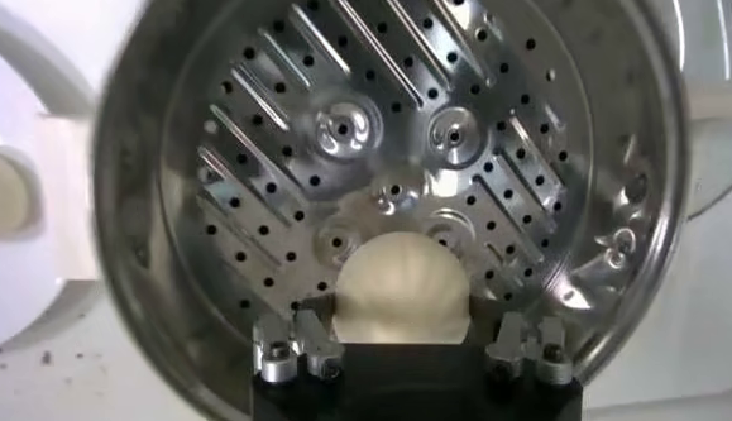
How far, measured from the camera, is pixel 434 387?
14.1 cm

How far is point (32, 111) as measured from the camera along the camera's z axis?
0.35 m

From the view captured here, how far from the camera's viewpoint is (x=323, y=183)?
0.27m

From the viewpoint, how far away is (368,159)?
0.26 meters

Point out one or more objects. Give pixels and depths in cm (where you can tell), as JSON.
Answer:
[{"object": "baozi", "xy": [398, 288]}, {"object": "steamer", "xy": [391, 162], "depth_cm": 26.6}]

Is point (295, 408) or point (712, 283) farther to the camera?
point (712, 283)

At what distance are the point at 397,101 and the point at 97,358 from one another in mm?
403

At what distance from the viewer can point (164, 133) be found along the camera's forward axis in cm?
22.5

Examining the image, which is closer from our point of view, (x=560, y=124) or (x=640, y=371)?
(x=560, y=124)

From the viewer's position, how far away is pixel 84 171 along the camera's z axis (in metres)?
0.20

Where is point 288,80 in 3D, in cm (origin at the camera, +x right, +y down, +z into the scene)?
(-4.5, -7.6, 24.5)

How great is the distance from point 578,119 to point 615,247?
0.09 m

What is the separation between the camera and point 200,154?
0.810 ft

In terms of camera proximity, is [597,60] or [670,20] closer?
[597,60]

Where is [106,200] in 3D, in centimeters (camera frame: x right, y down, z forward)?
(-11.3, -0.4, 18.7)

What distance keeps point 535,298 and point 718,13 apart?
39.3 centimetres

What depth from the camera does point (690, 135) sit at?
0.706ft

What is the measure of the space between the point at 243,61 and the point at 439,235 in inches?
6.40
